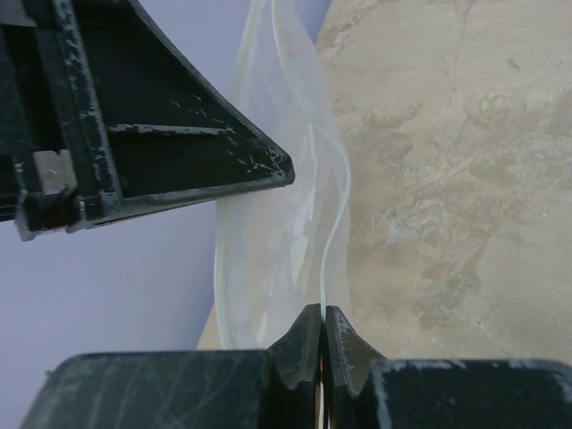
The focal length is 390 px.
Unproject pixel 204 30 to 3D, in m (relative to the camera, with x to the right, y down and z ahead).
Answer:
(-0.092, -0.210, 0.458)

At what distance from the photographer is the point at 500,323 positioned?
0.24m

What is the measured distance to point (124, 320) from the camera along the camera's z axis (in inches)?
18.21

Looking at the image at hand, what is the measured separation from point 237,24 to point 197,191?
1.339ft

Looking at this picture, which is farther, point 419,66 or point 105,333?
point 105,333

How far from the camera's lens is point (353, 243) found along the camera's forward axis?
0.36 metres

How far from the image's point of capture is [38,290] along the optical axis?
409mm

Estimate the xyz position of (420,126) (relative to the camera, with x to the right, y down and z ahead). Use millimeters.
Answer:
(124, -81, 348)

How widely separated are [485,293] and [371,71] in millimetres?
274

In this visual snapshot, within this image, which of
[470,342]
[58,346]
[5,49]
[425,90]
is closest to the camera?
[5,49]

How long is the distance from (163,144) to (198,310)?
0.41m

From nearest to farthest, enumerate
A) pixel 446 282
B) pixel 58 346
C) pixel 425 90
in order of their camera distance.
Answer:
pixel 446 282 < pixel 425 90 < pixel 58 346

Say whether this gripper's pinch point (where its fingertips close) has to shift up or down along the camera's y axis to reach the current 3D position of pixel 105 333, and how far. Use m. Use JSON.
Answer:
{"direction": "down", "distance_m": 0.095}

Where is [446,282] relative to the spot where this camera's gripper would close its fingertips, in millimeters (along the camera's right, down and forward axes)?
(107, 14, 137)

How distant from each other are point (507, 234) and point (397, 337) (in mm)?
115

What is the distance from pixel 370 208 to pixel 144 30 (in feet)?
0.87

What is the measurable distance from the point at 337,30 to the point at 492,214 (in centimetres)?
33.7

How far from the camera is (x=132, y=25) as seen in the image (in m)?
0.13

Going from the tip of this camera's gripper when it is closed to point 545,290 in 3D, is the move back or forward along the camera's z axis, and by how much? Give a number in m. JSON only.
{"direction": "forward", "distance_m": 0.086}

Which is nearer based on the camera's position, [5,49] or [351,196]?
[5,49]

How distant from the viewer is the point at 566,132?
0.25m

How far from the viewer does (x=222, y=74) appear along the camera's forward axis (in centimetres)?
47.9

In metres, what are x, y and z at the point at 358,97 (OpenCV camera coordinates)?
(0.081, -0.128, 0.422)

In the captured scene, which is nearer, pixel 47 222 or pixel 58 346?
pixel 47 222

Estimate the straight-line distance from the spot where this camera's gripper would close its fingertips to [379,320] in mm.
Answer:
188

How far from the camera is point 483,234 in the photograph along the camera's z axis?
0.894 feet

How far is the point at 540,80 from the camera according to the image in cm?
27.8
